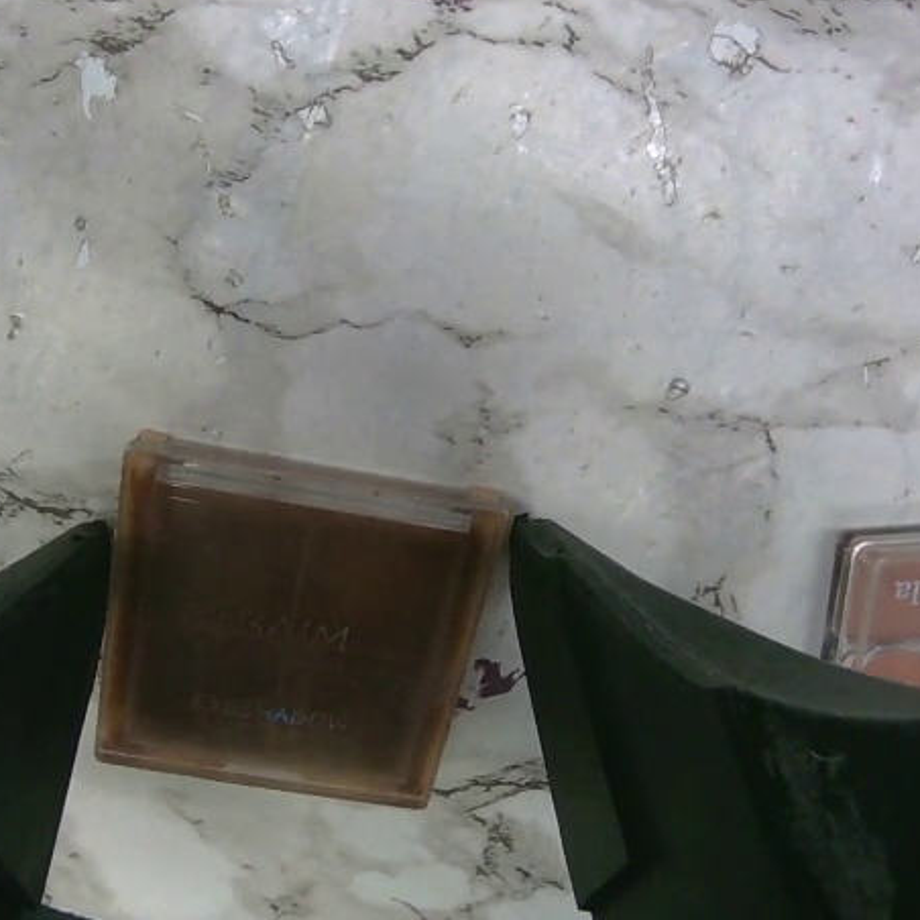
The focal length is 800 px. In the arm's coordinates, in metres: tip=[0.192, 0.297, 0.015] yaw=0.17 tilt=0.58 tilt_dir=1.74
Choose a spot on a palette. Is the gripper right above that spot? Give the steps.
Palette: at (294, 615)
Going straight down, the gripper lands at: (321, 541)
Error right in the picture ≈ -0.005 m
Error up in the picture ≈ -0.011 m
Picture right, in the arm's axes = (cos(yaw), sin(yaw)) = (cos(0.17), sin(0.17)) = (0.986, 0.169)
Picture up, in the arm's axes = (-sin(yaw), cos(yaw)) = (-0.169, 0.986)
Move = error right × picture right + error up × picture up = -0.005 × (0.986, 0.169) + (-0.011) × (-0.169, 0.986) = (-0.003, -0.012) m
New position = tip + move = (0.192, 0.297) + (-0.003, -0.012) = (0.189, 0.285) m
Length of the move = √((-0.003)² + (-0.012)²) = 0.012 m
Lined up (within 0.02 m)? 0.012 < 0.02, so yes
